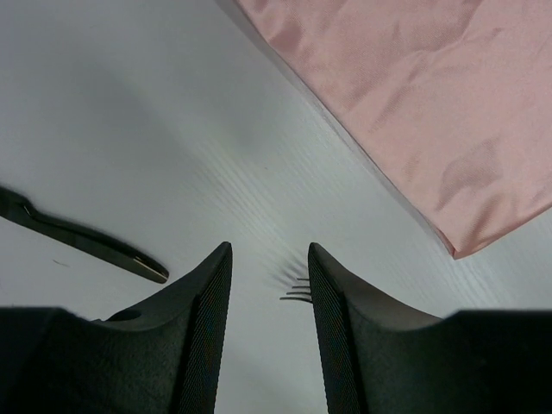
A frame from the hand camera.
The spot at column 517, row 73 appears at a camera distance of 187 millimeters.
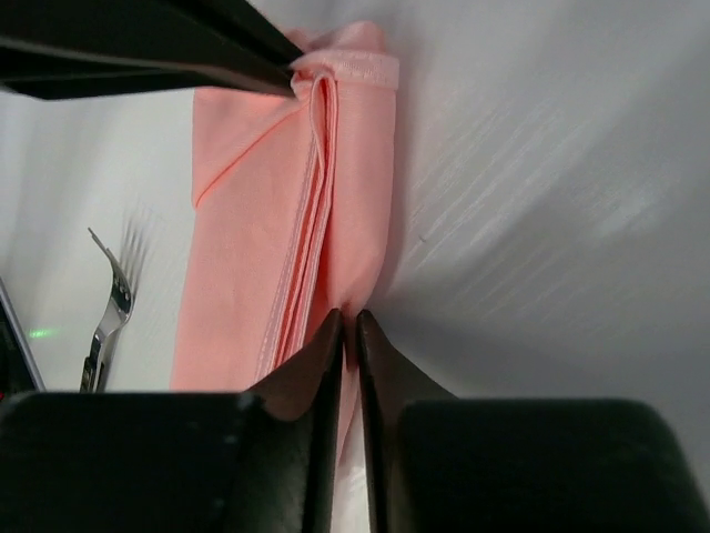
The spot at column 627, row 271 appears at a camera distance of 102 millimeters.
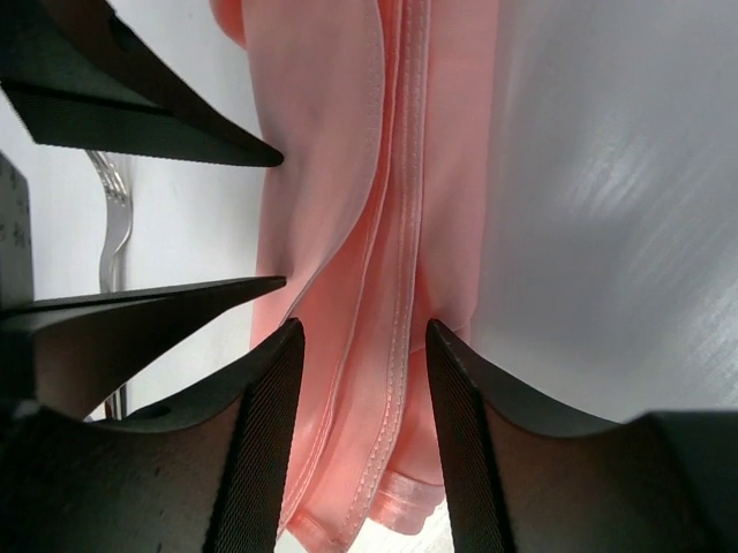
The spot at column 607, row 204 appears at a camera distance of 121 millimeters.
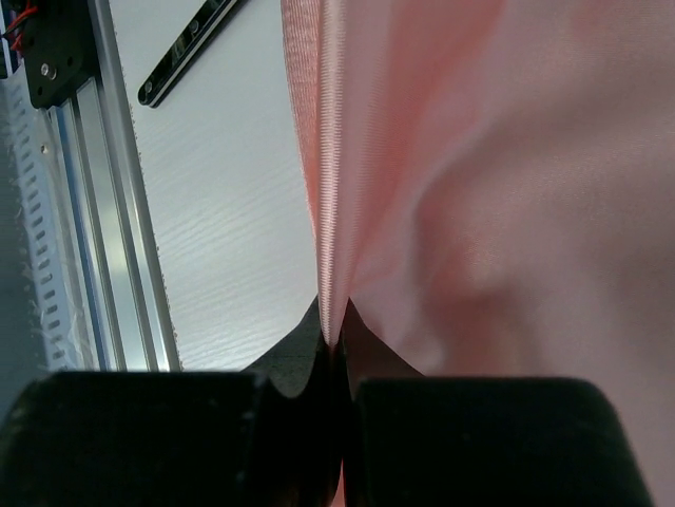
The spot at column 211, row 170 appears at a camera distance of 221 millimeters.
